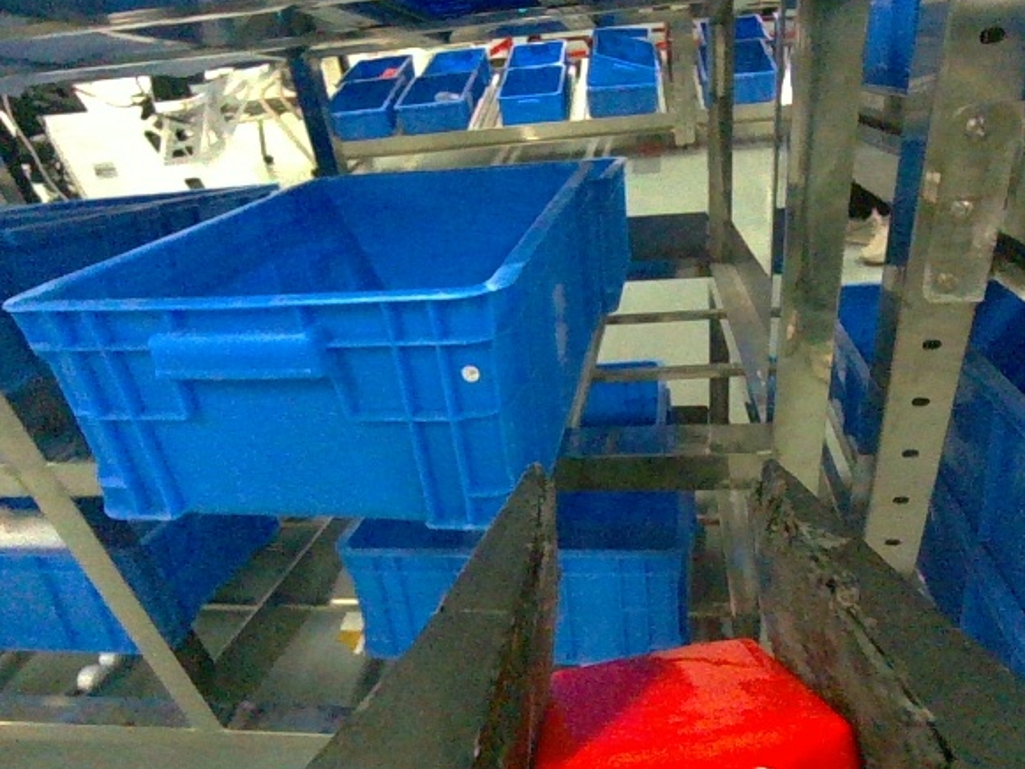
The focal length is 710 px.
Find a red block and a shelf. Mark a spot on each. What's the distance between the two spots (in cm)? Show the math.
Red block: pixel (697, 724), depth ≈ 7.1 cm
Shelf: pixel (953, 210), depth ≈ 45.3 cm
Gap in the image plane ≈ 27.3 cm
Depth gap = 45.3 - 7.1 = 38.2 cm
Straight-line distance = sqrt(gap in the image plane^2 + depth gap^2) = sqrt(27.3^2 + 38.2^2) = 47.0 cm
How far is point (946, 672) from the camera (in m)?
0.062
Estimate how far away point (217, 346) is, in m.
0.410
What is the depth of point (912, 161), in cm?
46.4
